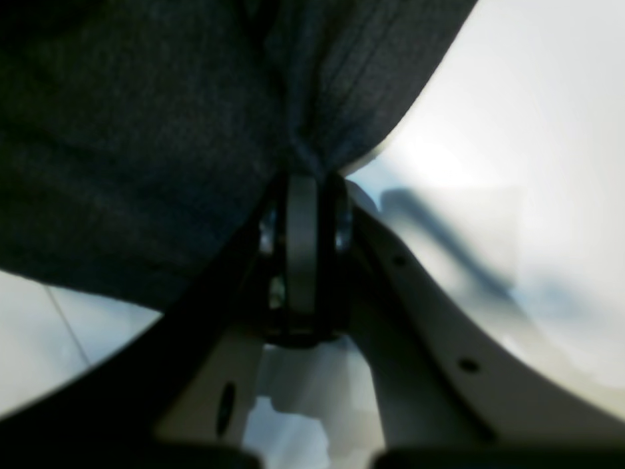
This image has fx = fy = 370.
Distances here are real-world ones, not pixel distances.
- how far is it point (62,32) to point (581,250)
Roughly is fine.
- The distance is about 171 millimeters.
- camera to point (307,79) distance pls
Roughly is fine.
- 102 millimeters or so.
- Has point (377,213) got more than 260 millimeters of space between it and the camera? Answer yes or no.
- No.
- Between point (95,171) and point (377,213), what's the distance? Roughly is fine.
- About 92 millimeters apart.
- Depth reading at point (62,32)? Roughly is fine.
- I'd estimate 110 millimeters.
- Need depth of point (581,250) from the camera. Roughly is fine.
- Estimated at 110 millimeters.
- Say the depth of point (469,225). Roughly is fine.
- 113 millimeters from the camera.
